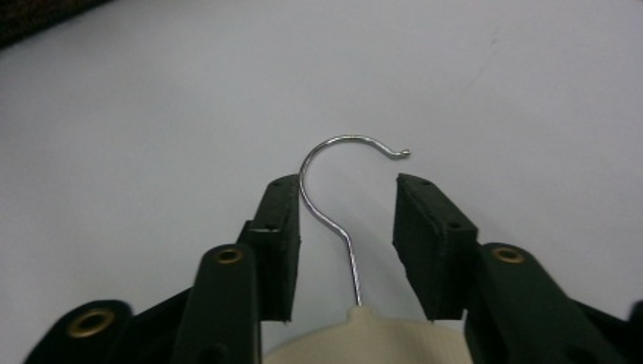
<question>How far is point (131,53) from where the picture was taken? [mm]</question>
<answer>189 mm</answer>
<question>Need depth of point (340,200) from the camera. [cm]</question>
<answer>14.0 cm</answer>
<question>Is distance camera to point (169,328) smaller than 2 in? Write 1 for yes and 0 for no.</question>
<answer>0</answer>
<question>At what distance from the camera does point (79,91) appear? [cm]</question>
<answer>17.5 cm</answer>
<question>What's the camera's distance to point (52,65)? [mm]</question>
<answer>185 mm</answer>
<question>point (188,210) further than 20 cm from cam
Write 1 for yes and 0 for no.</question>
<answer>0</answer>
